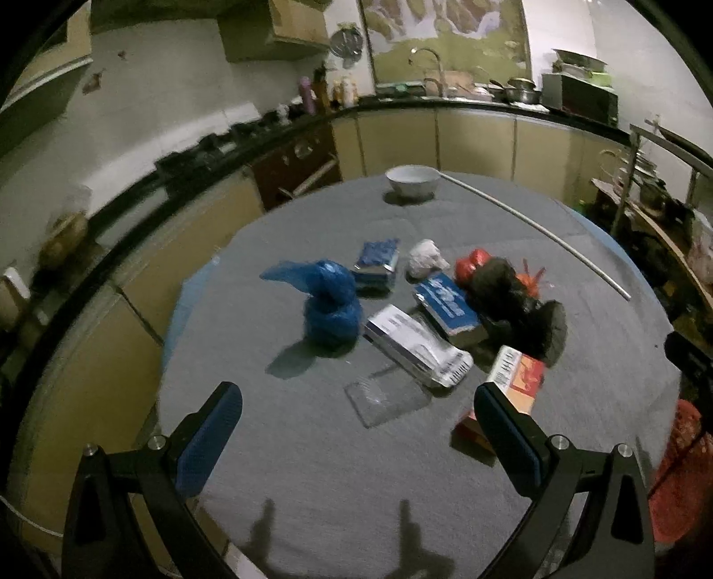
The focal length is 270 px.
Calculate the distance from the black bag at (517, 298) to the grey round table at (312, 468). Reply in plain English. Around 26.3 cm, point to point.
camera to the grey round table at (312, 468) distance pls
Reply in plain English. Looks like 22.3 cm.
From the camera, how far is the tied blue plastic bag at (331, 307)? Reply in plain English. That's 28.7 cm.
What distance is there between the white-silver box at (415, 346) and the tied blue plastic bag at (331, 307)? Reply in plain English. That's roughly 9.8 cm.
